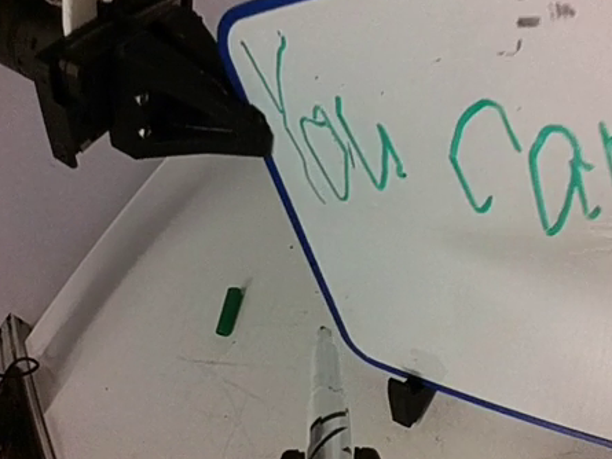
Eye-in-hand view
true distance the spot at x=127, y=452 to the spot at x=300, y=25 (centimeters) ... 37.9
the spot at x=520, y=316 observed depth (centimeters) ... 17.0
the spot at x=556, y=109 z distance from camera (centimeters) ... 11.3
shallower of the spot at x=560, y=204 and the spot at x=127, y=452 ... spot at x=560, y=204
